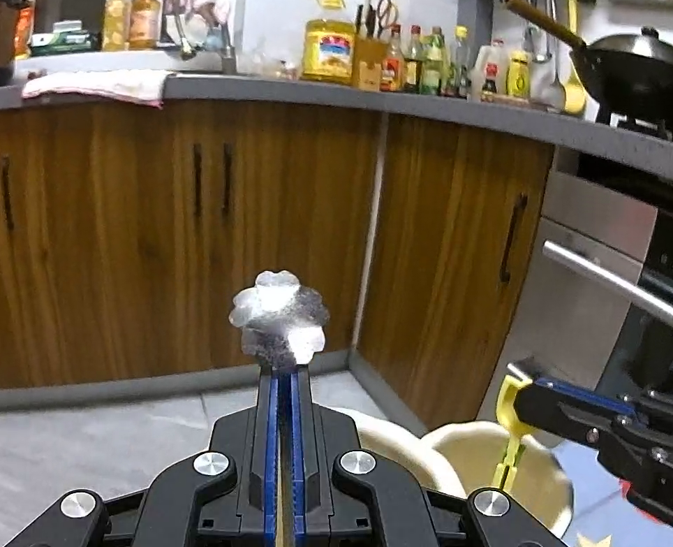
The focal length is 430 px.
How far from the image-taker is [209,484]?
0.071 metres

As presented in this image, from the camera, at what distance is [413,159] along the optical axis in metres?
0.906

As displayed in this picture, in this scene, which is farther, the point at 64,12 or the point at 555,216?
the point at 64,12

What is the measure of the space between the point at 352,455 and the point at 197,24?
125.8 centimetres

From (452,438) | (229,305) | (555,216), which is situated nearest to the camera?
(452,438)

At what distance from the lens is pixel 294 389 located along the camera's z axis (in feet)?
0.352

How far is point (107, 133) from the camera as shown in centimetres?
71.7

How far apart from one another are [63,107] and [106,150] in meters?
0.126

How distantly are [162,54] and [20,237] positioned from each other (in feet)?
2.558

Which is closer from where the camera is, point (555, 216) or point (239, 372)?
point (555, 216)

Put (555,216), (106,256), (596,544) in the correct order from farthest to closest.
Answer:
1. (106,256)
2. (555,216)
3. (596,544)

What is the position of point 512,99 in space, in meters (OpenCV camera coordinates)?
(0.503, -0.481, 1.069)

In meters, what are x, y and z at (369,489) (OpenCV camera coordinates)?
(0.007, 0.040, 0.073)

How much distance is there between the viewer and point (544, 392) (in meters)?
0.159

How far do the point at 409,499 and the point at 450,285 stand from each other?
2.623ft

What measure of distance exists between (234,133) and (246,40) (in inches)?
24.55

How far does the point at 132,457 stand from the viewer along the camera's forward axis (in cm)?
83.5

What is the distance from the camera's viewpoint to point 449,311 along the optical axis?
851mm

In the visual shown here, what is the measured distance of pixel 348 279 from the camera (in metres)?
1.121

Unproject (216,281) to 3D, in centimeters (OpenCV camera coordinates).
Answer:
(-27.3, 1.7, 95.3)

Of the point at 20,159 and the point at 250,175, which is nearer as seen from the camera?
the point at 20,159

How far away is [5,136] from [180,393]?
768 millimetres

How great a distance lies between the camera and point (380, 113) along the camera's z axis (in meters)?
0.971
